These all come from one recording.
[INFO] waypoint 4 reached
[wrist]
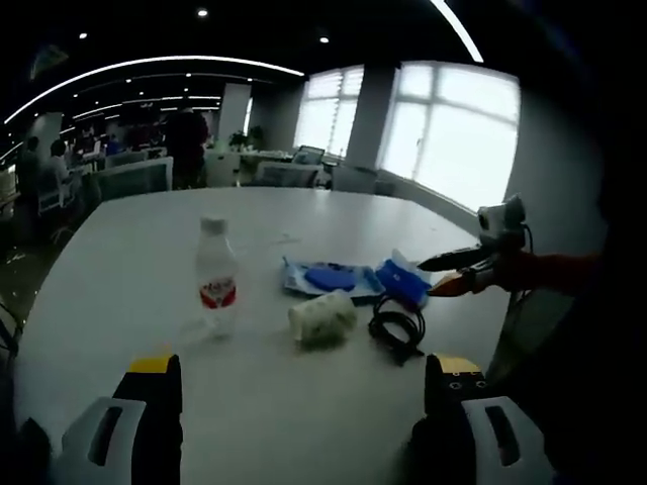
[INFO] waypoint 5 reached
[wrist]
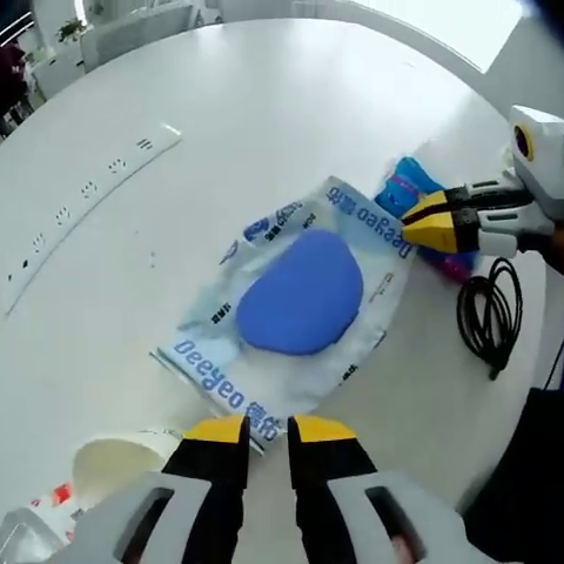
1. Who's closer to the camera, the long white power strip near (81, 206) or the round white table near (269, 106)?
The long white power strip.
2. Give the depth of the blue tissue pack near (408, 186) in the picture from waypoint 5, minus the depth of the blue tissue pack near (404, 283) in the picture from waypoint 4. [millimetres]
-246mm.
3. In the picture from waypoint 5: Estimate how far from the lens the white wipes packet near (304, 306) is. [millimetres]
186mm.
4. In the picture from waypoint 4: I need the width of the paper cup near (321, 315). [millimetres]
103mm.
